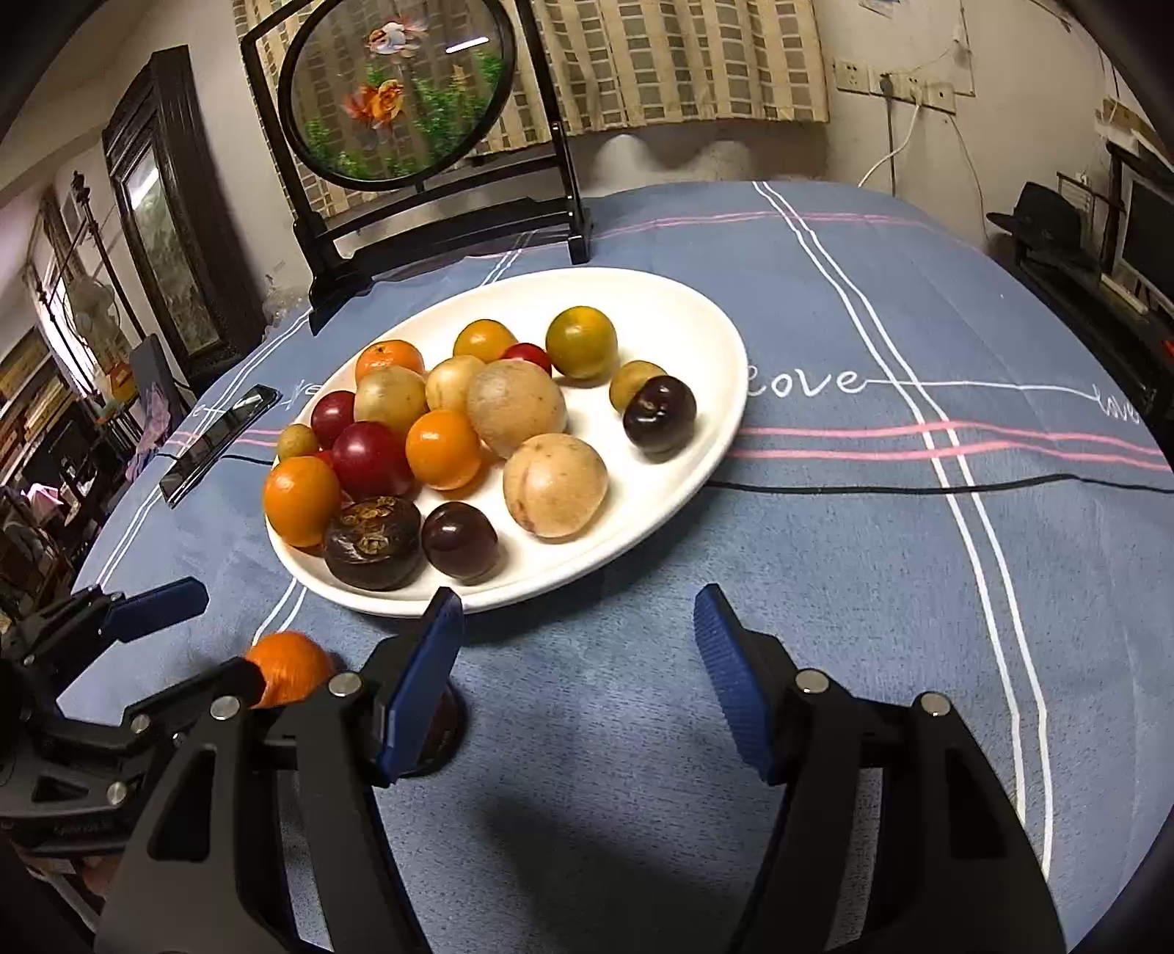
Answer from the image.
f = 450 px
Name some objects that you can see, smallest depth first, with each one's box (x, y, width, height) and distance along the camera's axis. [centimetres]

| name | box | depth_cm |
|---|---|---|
| orange fruit | [244, 631, 91, 77] | 12.3 |
| dark purple fruit | [421, 501, 77, 79] | 14.8 |
| dark purple fruit | [323, 496, 98, 95] | 15.3 |
| beige round fruit | [503, 434, 105, 105] | 15.3 |
| orange fruit | [262, 456, 79, 91] | 15.9 |
| dark purple fruit | [622, 375, 74, 79] | 17.0 |
| beige round fruit | [466, 360, 100, 98] | 18.1 |
| orange fruit | [405, 409, 76, 81] | 18.3 |
| beige round fruit | [609, 360, 58, 54] | 19.3 |
| beige round fruit | [277, 423, 43, 38] | 20.0 |
| beige round fruit | [426, 354, 59, 60] | 20.7 |
| beige round fruit | [354, 366, 74, 73] | 21.1 |
| beige round fruit | [545, 305, 73, 75] | 21.7 |
| white oval plate | [269, 267, 479, 350] | 23.6 |
| orange fruit | [453, 319, 64, 45] | 23.6 |
| orange fruit | [354, 339, 71, 46] | 24.6 |

